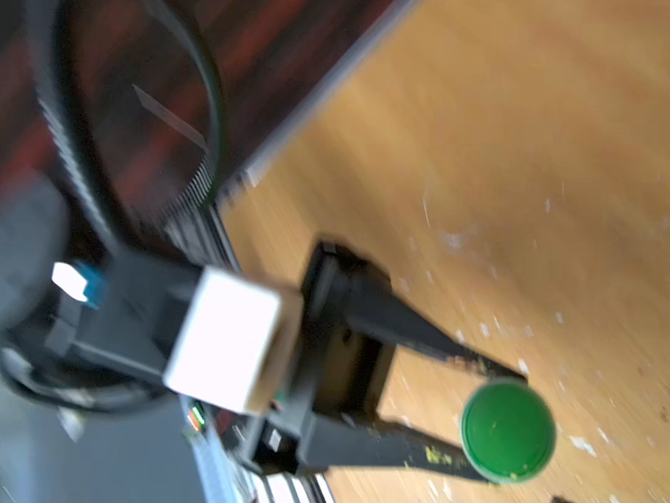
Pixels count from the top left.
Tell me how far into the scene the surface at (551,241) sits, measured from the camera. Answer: About 37.6 centimetres.
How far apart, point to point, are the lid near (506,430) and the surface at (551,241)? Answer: About 29.7 centimetres.
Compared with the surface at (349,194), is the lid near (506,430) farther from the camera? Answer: No.
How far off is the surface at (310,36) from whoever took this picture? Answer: About 67.0 centimetres.
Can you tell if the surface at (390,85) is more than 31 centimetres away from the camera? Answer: Yes.
